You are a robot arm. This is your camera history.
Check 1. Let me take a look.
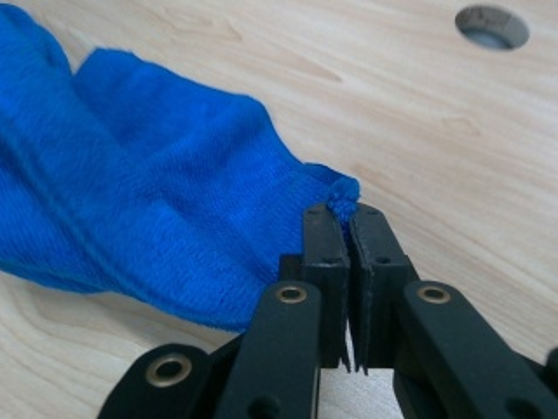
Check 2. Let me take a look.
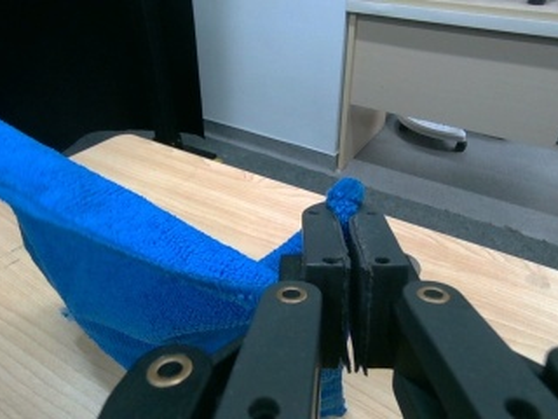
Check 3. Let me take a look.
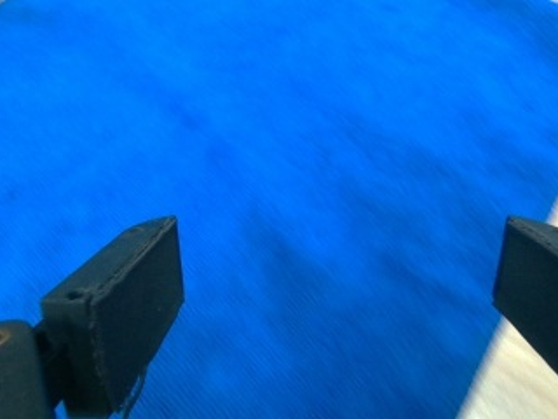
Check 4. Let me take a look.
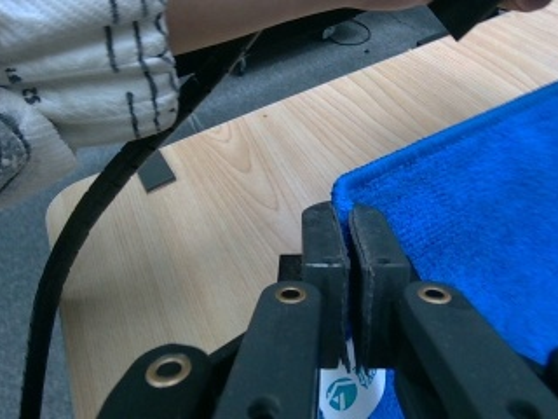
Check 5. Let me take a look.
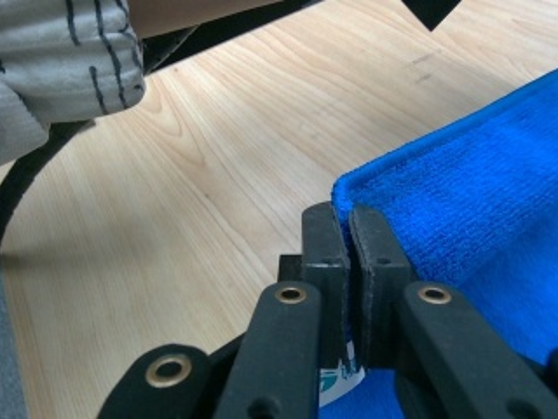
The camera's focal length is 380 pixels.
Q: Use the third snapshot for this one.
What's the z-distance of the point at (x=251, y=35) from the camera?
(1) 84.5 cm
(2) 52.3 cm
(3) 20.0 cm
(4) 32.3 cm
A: 3
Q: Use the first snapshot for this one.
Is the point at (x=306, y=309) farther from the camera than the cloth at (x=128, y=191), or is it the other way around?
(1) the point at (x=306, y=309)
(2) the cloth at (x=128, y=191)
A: 2
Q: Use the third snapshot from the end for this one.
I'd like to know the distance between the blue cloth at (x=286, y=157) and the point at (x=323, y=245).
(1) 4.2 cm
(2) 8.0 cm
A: 1
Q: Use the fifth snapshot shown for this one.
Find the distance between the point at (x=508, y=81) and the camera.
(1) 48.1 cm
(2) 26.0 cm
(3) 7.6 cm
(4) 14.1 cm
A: 2
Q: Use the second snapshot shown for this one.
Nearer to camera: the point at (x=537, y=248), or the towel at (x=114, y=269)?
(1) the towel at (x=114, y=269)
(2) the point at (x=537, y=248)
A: 1
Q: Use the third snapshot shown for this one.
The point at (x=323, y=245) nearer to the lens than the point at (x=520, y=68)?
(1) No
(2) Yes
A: 2
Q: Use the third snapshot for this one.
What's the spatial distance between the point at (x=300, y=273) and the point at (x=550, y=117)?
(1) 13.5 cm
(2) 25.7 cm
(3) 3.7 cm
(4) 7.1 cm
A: 1
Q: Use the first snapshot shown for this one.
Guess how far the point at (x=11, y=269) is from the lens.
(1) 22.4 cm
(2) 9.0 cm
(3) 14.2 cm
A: 3
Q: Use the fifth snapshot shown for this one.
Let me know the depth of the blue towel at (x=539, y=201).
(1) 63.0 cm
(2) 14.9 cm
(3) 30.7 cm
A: 2
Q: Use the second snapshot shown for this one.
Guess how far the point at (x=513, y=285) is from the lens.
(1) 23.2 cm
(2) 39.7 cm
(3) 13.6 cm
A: 2
